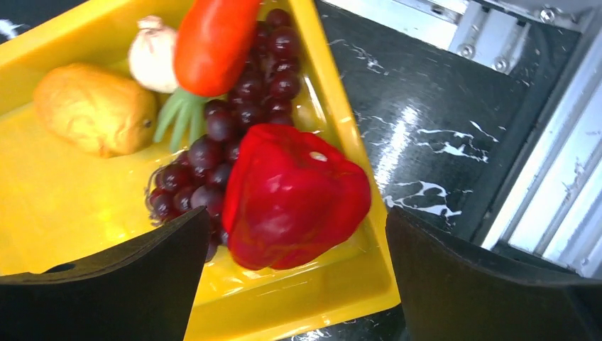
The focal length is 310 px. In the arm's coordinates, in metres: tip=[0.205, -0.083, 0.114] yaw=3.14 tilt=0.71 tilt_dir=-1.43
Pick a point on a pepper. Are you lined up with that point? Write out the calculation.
Pepper: pixel (290, 199)
Spot straight below the gripper: (285, 210)
Offset right in the picture ≈ 0.004 m
Offset up in the picture ≈ 0.006 m
Picture right, in the arm's axes = (cos(yaw), sin(yaw)) = (cos(3.14), sin(3.14)) = (-1.000, 0.002)
Picture up, in the arm's axes = (-sin(yaw), cos(yaw)) = (-0.002, -1.000)
Move = offset right × picture right + offset up × picture up = 0.004 × (-1.000, 0.002) + 0.006 × (-0.002, -1.000) = (-0.004, -0.006) m
New position = tip + move = (0.205, -0.083) + (-0.004, -0.006) = (0.201, -0.089) m
Distance to move = √((-0.004)² + (-0.006)²) = 0.007 m
Lined up (within 0.02 m)? 0.007 < 0.02, so yes
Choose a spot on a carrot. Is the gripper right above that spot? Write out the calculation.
Carrot: pixel (213, 42)
Spot straight below the gripper: (285, 210)
Offset right in the picture ≈ -0.046 m
Offset up in the picture ≈ 0.087 m
Picture right, in the arm's axes = (cos(yaw), sin(yaw)) = (cos(3.14), sin(3.14)) = (-1.000, 0.002)
Picture up, in the arm's axes = (-sin(yaw), cos(yaw)) = (-0.002, -1.000)
Move = offset right × picture right + offset up × picture up = -0.046 × (-1.000, 0.002) + 0.087 × (-0.002, -1.000) = (0.046, -0.087) m
New position = tip + move = (0.205, -0.083) + (0.046, -0.087) = (0.251, -0.170) m
Distance to move = √(0.046² + (-0.087)²) = 0.098 m
Lined up (within 0.02 m)? 0.098 ≥ 0.02, so no
